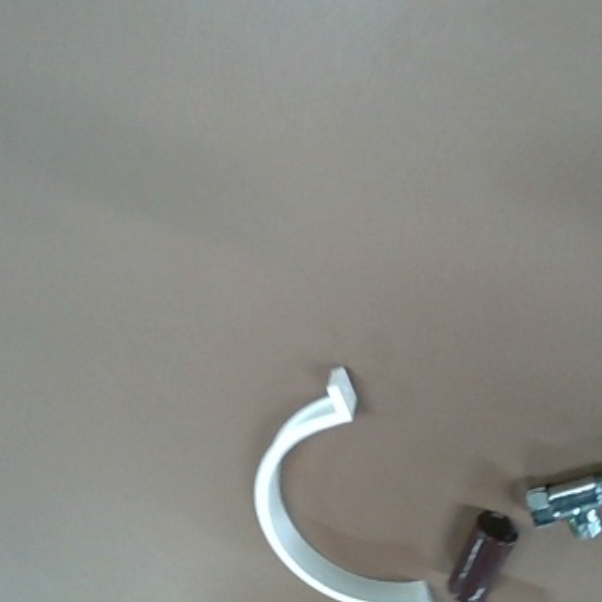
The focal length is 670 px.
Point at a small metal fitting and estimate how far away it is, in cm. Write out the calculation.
Pixel: (575, 500)
Edge pixels: (568, 476), (590, 537)
Size in pixels = √((590 − 568)² + (537 − 476)²) = 65 px
Real size ≈ 4.1 cm
Distance = focal length × real size ÷ size in pixels = 670 × 4.1 ÷ 65 = 42.3 cm
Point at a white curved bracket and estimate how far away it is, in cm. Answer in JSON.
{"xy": [373, 594], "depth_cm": 47.6}
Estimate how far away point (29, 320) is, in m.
0.442
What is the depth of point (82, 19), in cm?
35.2
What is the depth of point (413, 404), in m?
0.421
